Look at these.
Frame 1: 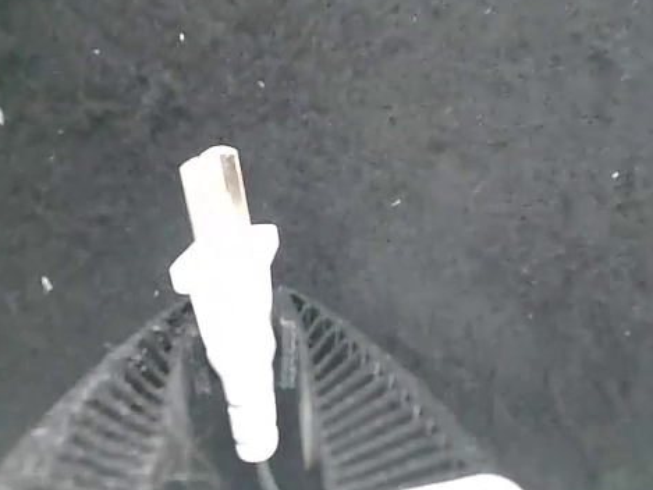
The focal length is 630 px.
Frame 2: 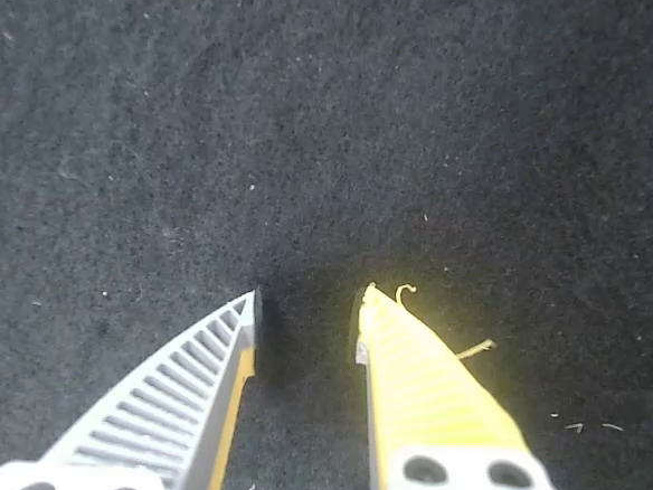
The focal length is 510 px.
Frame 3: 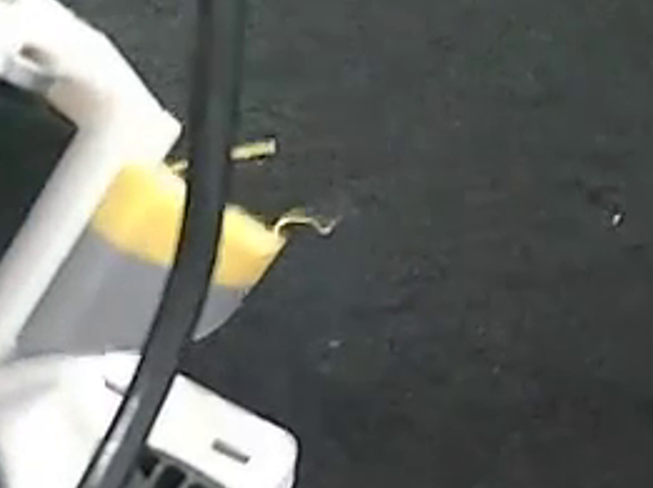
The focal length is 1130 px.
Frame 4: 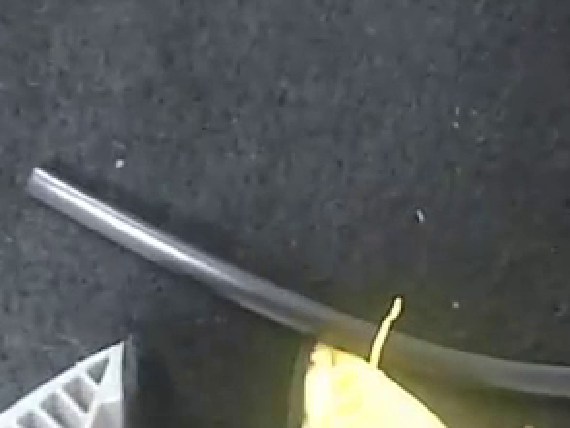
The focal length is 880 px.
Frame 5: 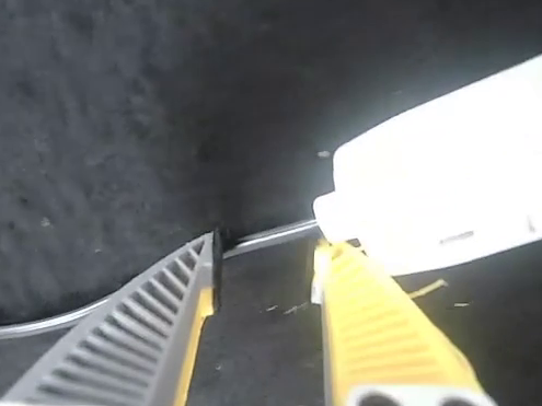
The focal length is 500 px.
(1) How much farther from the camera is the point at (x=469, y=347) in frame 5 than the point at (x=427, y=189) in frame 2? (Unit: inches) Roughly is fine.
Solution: 1
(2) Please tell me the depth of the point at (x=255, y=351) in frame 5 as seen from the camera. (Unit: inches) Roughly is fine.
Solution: 5
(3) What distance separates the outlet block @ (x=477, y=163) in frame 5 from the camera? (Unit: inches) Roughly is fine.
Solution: 3
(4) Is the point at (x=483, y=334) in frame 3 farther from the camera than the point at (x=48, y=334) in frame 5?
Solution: Yes
